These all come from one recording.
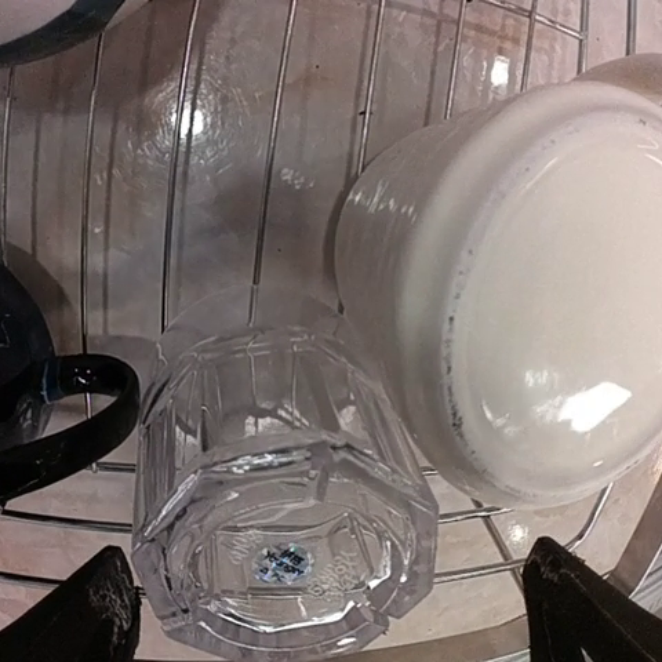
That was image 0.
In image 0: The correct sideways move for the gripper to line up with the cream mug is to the right.
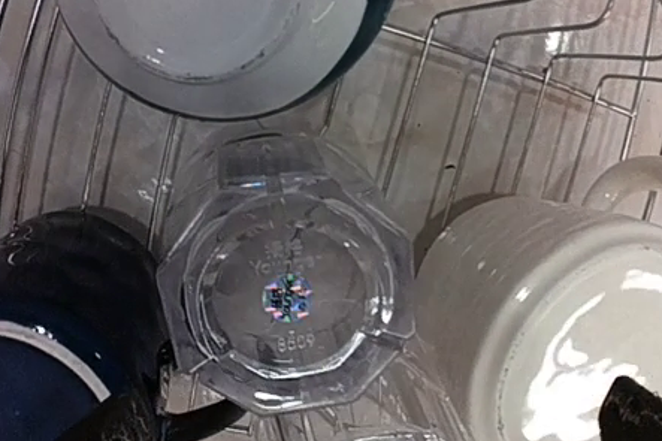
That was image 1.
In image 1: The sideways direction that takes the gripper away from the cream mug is left.
